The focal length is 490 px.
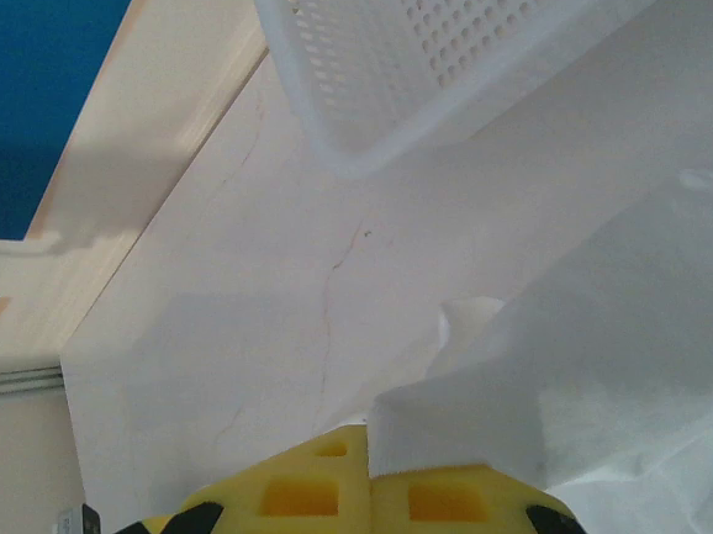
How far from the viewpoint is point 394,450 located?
7.8cm

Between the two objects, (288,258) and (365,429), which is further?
(288,258)

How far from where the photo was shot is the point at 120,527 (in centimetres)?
67.2

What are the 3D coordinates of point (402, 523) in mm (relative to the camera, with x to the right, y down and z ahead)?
(6, 32, 59)

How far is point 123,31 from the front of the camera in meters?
0.409

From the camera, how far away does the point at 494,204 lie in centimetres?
31.3

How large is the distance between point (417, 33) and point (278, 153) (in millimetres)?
171

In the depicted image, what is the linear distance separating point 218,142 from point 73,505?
26.45 inches

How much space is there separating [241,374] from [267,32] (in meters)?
0.321

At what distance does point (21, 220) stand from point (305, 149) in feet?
1.142

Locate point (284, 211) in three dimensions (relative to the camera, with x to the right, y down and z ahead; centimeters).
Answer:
(-6.7, -5.1, 45.2)

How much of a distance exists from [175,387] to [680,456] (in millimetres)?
511

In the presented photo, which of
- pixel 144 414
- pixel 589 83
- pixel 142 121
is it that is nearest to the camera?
pixel 589 83

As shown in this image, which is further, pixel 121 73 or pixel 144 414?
pixel 144 414

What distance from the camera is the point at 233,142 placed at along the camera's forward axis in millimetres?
507

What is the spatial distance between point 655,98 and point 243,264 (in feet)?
1.222

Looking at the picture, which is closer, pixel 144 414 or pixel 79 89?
pixel 79 89

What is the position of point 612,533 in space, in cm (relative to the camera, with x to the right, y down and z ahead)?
(14.2, 14.7, 25.9)

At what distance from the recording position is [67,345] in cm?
81.6

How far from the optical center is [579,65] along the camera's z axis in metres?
0.279

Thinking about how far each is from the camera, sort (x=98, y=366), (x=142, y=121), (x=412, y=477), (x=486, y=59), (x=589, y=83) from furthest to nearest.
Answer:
1. (x=98, y=366)
2. (x=142, y=121)
3. (x=589, y=83)
4. (x=486, y=59)
5. (x=412, y=477)

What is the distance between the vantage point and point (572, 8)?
0.613ft

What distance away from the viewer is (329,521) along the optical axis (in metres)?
0.060
